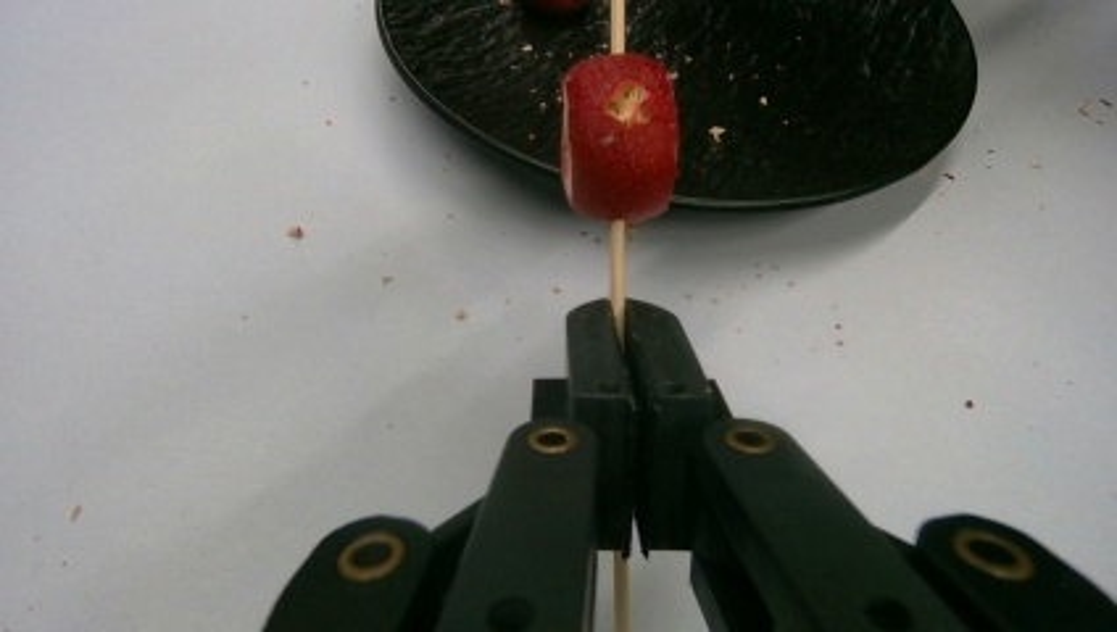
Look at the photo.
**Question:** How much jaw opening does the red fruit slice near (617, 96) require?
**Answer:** around 17 mm

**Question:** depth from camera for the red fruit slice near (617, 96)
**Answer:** around 80 mm

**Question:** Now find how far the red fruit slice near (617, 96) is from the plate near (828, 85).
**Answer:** around 154 mm

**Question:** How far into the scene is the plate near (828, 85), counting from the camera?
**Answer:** around 198 mm

